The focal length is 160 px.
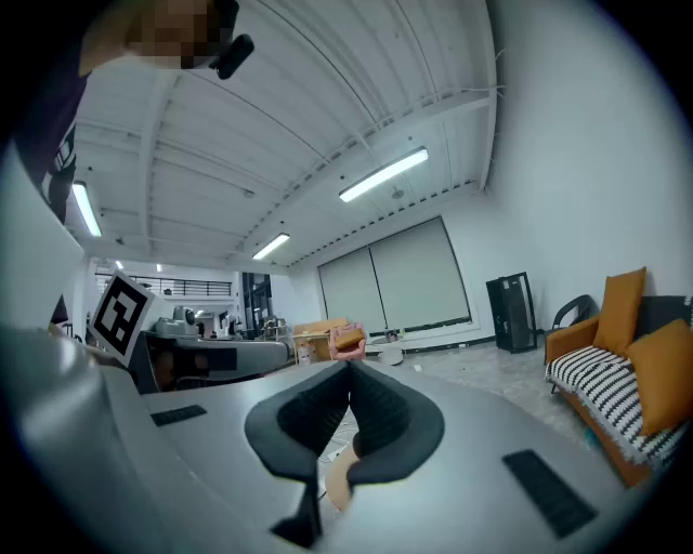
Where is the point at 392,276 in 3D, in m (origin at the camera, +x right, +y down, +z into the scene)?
(0.975, -0.110, 3.825)

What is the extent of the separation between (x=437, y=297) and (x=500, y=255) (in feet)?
4.865

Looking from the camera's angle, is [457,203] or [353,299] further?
[353,299]

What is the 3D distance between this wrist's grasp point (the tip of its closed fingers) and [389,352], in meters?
3.093

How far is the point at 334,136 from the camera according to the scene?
1.530 metres

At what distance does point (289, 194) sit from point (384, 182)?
156.6 centimetres

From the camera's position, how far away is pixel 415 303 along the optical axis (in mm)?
3495

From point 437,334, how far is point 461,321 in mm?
578

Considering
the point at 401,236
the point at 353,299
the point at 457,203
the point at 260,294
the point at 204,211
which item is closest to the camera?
the point at 204,211

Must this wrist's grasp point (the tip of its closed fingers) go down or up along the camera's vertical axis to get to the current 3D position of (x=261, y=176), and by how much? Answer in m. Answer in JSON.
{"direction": "up", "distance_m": 1.470}

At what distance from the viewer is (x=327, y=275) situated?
192.40 inches

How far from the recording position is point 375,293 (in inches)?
158.71

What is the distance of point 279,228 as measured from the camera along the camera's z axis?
3163mm

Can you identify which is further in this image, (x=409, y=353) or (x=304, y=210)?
(x=409, y=353)

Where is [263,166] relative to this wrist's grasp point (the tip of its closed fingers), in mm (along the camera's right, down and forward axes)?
(-1105, -1513, 1573)

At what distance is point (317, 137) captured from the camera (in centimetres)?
150.0

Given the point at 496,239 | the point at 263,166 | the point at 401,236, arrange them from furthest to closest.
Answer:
the point at 401,236, the point at 496,239, the point at 263,166

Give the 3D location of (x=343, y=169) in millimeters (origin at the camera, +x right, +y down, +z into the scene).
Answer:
(-99, -1439, 1866)

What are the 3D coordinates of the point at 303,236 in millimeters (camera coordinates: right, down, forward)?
(-1144, -1072, 3766)

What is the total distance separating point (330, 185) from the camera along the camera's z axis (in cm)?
230.7

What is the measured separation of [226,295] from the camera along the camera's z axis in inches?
314.63

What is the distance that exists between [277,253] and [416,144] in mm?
4072

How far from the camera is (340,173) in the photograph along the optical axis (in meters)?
2.106

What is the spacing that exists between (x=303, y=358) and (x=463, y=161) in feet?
17.653

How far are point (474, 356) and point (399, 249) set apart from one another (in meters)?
2.687

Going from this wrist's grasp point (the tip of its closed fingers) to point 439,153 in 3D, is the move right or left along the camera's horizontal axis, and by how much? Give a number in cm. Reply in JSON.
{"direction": "right", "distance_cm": 130.2}
